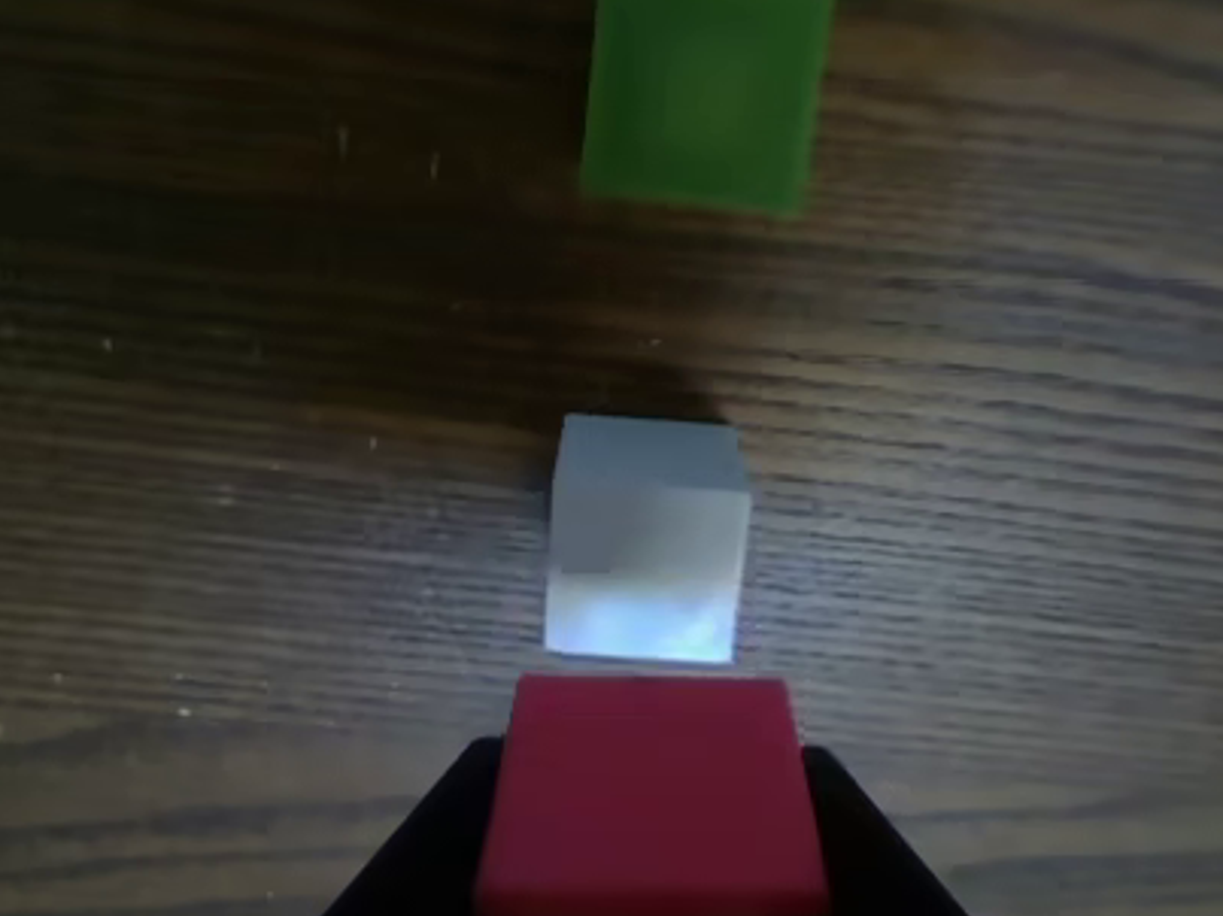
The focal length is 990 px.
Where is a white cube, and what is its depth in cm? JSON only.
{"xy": [650, 538], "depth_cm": 12.8}
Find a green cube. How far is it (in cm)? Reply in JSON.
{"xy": [711, 83], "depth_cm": 10.8}
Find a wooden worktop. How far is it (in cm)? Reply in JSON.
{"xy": [50, 501], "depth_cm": 15.4}
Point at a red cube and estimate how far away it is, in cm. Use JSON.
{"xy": [641, 781], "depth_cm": 8.2}
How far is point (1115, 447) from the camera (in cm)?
15.3
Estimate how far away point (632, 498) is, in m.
0.127
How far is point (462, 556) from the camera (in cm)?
15.8
